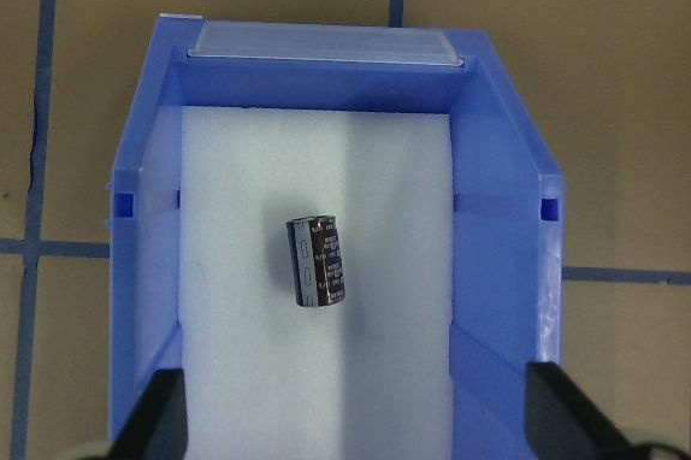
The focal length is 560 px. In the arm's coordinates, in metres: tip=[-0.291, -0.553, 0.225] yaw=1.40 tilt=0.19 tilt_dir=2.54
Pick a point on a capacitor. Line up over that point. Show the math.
Capacitor: pixel (313, 237)
Where the gripper would land: (307, 293)
Offset right in the picture ≈ 0.003 m
Offset up in the picture ≈ 0.033 m
Picture right, in the arm's axes = (cos(yaw), sin(yaw)) = (cos(1.40), sin(1.40)) = (0.170, 0.985)
Picture up, in the arm's axes = (-sin(yaw), cos(yaw)) = (-0.985, 0.170)
Move = offset right * picture right + offset up * picture up = 0.003 * (0.170, 0.985) + 0.033 * (-0.985, 0.170) = (-0.032, 0.009) m
Goal = tip + move = (-0.291, -0.553) + (-0.032, 0.009) = (-0.323, -0.544) m
Length of the move = sqrt((-0.032)^2 + 0.009^2) = 0.033 m
Lined up to begin with (within 0.02 m)? 0.033 >= 0.02, so no
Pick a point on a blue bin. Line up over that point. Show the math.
Blue bin: pixel (206, 63)
Where the gripper would land: (307, 293)
Offset right in the picture ≈ -0.059 m
Offset up in the picture ≈ 0.134 m
Picture right, in the arm's axes = (cos(yaw), sin(yaw)) = (cos(1.40), sin(1.40)) = (0.170, 0.985)
Picture up, in the arm's axes = (-sin(yaw), cos(yaw)) = (-0.985, 0.170)
Move = offset right * picture right + offset up * picture up = -0.059 * (0.170, 0.985) + 0.134 * (-0.985, 0.170) = (-0.142, -0.035) m
Goal = tip + move = (-0.291, -0.553) + (-0.142, -0.035) = (-0.433, -0.588) m
Length of the move = sqrt((-0.142)^2 + (-0.035)^2) = 0.146 m
Lined up to begin with (within 0.02 m)? 0.146 >= 0.02, so no
